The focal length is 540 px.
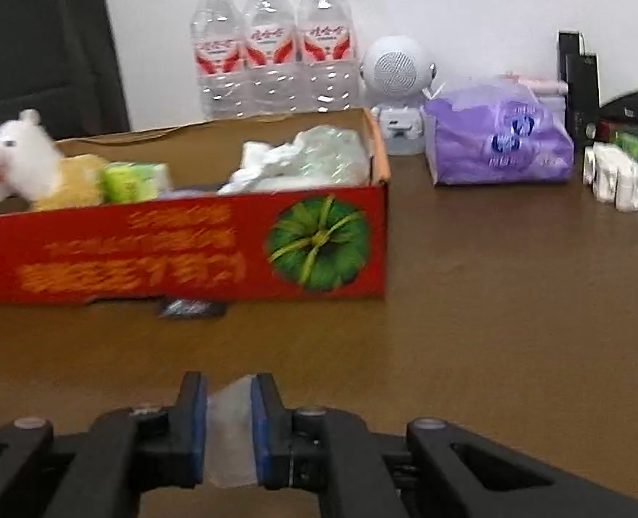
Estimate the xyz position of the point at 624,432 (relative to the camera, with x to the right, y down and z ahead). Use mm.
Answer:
(136, 73, 198)

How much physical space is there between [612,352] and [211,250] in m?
0.227

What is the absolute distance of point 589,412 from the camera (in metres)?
0.213

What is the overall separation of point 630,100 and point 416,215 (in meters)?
0.398

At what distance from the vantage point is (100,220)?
0.293m

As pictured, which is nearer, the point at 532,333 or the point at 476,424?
the point at 476,424

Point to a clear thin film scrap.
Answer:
[230, 425]

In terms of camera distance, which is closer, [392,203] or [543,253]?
[543,253]

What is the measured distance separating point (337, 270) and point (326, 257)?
10 mm

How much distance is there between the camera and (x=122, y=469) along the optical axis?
7.1cm

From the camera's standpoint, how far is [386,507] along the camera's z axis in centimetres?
6.6

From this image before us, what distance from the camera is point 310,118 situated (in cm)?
48.4

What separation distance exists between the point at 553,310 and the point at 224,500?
207mm

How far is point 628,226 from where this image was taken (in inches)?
14.85

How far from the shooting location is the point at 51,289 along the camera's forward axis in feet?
1.045

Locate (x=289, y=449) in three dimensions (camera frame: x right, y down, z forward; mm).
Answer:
(-5, 35, 96)

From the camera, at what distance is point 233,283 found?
0.311 meters

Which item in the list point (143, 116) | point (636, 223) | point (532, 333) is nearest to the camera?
point (532, 333)
